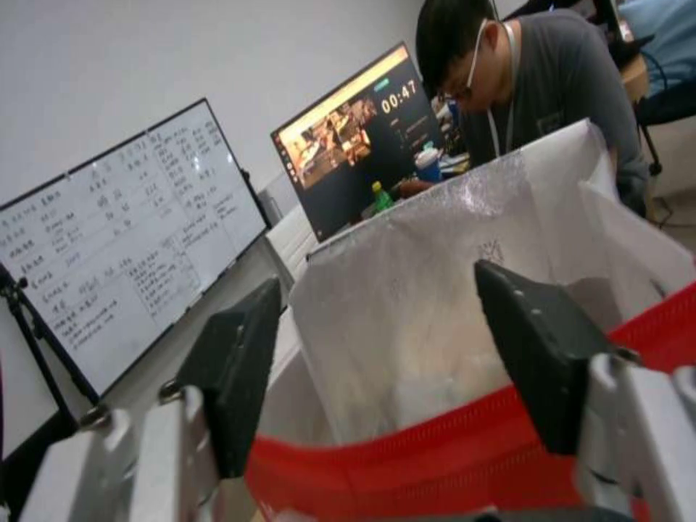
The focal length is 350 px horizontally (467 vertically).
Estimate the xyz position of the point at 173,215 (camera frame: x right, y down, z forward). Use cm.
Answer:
(-117.2, -24.6, 236.5)

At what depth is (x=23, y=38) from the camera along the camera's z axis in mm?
2000

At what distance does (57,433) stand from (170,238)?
1004 mm

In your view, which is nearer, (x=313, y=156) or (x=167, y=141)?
(x=313, y=156)

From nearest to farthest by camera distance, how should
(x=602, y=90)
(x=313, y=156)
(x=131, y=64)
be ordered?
(x=602, y=90), (x=313, y=156), (x=131, y=64)

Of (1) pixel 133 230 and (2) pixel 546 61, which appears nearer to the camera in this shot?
(2) pixel 546 61

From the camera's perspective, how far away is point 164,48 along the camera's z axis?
8.264ft

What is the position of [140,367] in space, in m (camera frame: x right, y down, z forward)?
(-1.317, 0.493, 2.223)

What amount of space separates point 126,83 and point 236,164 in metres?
0.812

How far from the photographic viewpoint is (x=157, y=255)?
7.412 feet

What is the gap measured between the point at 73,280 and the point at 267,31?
2.171 metres

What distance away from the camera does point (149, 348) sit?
7.066 ft

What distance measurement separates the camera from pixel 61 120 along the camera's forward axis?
2.066 m

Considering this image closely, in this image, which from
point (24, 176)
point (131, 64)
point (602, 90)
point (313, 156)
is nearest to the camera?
point (602, 90)

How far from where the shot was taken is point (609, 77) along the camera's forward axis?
82.6 cm

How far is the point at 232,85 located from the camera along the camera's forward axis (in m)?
2.843

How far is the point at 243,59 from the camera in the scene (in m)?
2.934

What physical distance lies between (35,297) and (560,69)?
7.874ft

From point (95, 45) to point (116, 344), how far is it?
1.445m

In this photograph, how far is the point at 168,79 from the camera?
251.8cm

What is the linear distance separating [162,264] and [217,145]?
0.822 meters

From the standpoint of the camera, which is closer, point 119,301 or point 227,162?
point 119,301

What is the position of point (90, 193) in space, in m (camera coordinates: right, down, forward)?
(-1.519, -0.312, 2.059)
